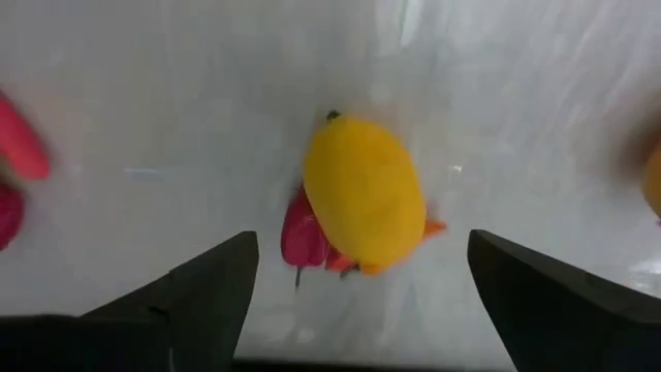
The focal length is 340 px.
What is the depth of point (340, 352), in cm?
22.3
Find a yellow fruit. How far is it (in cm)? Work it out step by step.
Pixel: (362, 184)
Edges: (330, 122), (399, 259)
Span in pixels = sqrt((399 - 330)^2 + (259 - 122)^2) = 153 px
True span: about 5.7 cm
Distance = focal length * true span / span in pixels = 340 * 5.7 / 153 = 12.7 cm
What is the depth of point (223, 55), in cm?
13.7
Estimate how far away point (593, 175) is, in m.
0.161
